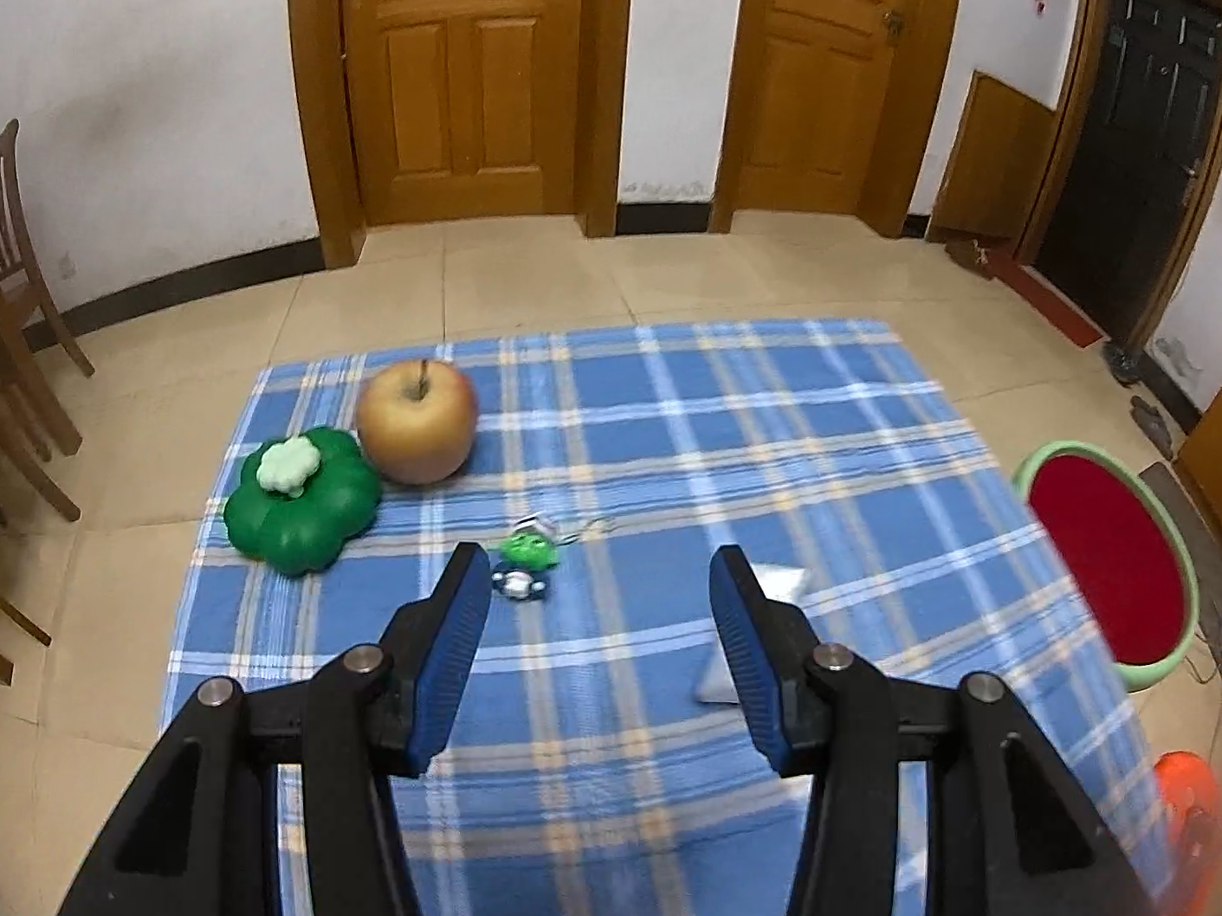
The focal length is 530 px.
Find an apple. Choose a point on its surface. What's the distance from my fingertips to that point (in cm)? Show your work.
Where the fingertips would meet: pixel (605, 558), depth ≈ 13.1 cm
Apple: pixel (417, 415), depth ≈ 26.1 cm
Forward = object depth − fingertip depth = 26.1 − 13.1 = 13.0 cm
Right of the fingertips ≈ -9.6 cm
Down from the fingertips ≈ -3.7 cm
Distance = √(forward² + right² + down²) = √(13.0² + (-9.6)² + (-3.7)²) = 16.6 cm
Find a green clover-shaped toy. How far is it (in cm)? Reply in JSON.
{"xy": [297, 532], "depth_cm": 23.4}
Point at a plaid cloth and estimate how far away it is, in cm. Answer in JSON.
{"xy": [595, 817], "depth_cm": 17.2}
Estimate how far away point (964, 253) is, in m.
1.965
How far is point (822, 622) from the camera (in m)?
0.241
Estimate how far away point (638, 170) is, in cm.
162.9
